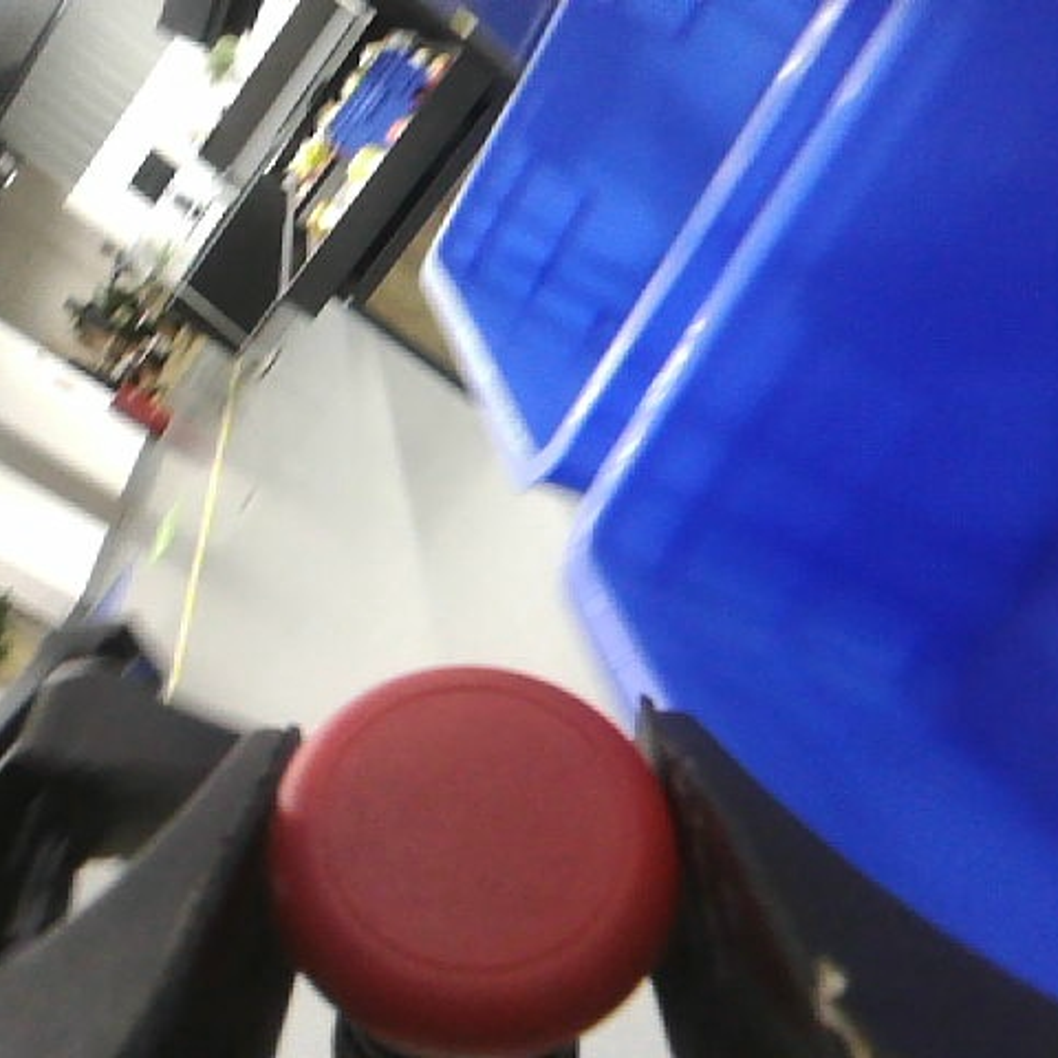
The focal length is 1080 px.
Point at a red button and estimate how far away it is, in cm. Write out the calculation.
Location: (472, 849)
Edges: (272, 862), (675, 862)
Span in pixels = 675 - 272 = 403 px
True span ≈ 3.5 cm
Depth = focal length * true span / span in pixels = 1080 * 3.5 / 403 = 9.4 cm
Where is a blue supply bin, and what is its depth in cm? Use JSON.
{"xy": [869, 534], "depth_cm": 37.8}
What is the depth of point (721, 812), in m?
0.09
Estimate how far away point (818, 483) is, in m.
0.37
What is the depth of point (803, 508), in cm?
37.0
